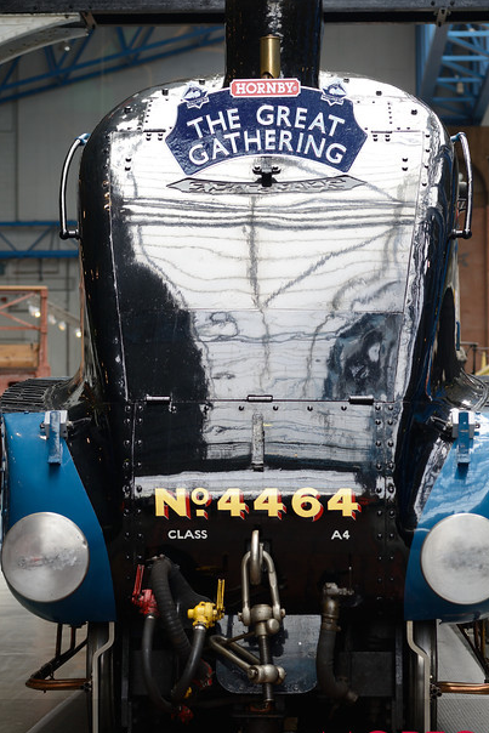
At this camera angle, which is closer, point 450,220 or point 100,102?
point 450,220

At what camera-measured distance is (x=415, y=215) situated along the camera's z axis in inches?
227

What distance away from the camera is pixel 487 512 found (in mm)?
5168

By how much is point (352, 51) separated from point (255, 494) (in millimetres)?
30629

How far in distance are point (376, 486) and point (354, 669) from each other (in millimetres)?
904

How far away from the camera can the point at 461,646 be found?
31.5 feet

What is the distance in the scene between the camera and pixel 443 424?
548 centimetres

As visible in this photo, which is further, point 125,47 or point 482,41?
point 125,47

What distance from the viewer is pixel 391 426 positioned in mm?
5321

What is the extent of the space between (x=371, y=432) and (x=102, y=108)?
31.8 m

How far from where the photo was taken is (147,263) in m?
5.71

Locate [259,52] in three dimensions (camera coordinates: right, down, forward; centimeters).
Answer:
(7, -160, 624)

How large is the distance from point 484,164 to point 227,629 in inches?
1078

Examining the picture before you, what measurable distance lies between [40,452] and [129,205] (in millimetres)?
1271

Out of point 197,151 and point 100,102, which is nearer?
point 197,151

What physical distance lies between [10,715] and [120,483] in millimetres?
3034

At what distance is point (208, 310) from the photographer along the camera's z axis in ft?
18.4

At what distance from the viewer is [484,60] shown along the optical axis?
27.1 m

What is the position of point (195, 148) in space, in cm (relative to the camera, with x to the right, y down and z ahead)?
(-24, -106, 593)

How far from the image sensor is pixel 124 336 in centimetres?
560

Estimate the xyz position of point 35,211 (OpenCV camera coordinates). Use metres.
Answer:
(-6.25, -4.63, 36.44)

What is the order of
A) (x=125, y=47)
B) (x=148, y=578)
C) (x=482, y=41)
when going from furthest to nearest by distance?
(x=125, y=47) → (x=482, y=41) → (x=148, y=578)

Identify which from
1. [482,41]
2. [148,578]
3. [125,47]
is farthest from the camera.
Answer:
[125,47]
